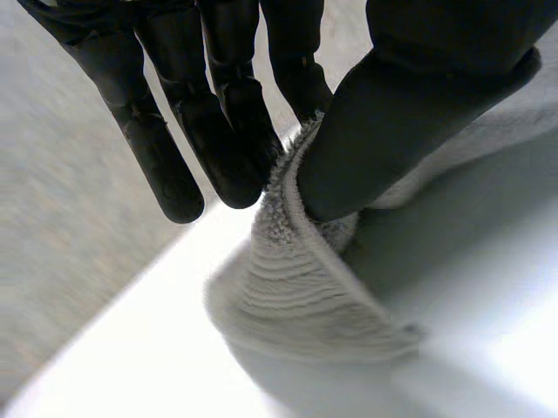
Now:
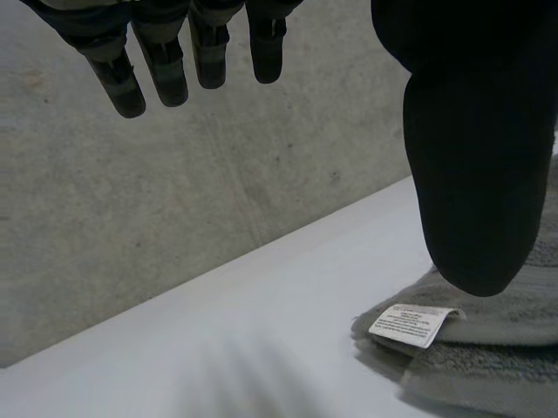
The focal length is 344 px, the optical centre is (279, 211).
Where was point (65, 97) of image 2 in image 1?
out of view
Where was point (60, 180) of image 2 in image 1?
[20, 180]
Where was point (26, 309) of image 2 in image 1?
[44, 307]
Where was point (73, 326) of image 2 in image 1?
[94, 307]
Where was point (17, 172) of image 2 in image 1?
out of view
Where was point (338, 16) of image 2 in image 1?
out of view
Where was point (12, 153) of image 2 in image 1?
out of view
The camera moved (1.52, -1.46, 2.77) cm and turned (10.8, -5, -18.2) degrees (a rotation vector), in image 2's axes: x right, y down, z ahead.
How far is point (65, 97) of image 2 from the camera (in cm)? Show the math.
Same point in image 1: out of view, so can't triangulate
Depth by eye ≈ 55.9 cm
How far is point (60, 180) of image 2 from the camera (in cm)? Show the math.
Same point in image 1: (20, 180)
Lens distortion: small
Corrected for the turn = (20, 180) rotated by (-10.8, 5, 18.2) degrees = (79, 175)
Disparity in x = 79 − 60 = 19 px
Pixels from centre = 79 − 279 = -200 px
Depth = (focal length × move right − pixels from centre × move ahead) ÷ disparity = (344 × 1.52 − (-200) × 2.77) ÷ 19 = (522.88 − (-554)) ÷ 19 = 1076.88 ÷ 19 = 56.7 cm
